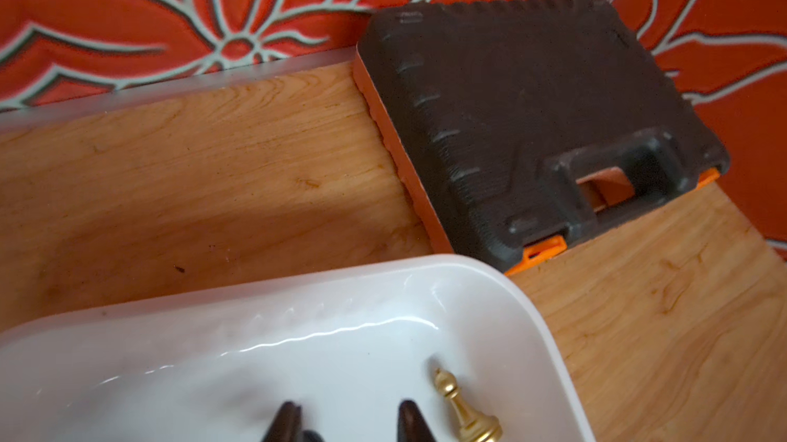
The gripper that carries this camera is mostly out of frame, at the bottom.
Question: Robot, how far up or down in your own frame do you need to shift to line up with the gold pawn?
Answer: 0.084 m down.

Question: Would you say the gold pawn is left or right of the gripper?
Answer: Right.

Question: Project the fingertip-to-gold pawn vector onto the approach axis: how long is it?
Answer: 0.055 m.

